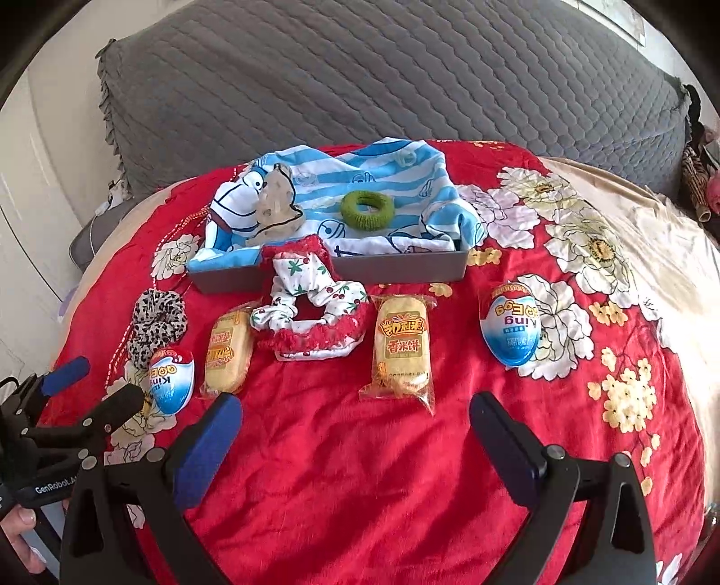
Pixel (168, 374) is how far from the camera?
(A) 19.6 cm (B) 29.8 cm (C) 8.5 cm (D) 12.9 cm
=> A
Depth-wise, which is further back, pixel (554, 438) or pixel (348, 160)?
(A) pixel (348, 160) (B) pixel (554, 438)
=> A
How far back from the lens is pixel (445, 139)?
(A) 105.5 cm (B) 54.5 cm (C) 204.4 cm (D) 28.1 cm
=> B
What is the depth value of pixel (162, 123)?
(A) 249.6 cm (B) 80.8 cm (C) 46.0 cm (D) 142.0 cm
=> C
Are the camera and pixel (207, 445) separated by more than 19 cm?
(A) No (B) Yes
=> A
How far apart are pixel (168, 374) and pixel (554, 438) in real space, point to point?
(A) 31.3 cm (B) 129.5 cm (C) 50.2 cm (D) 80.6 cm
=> A
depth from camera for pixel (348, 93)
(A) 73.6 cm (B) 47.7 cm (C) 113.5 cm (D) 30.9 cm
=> B
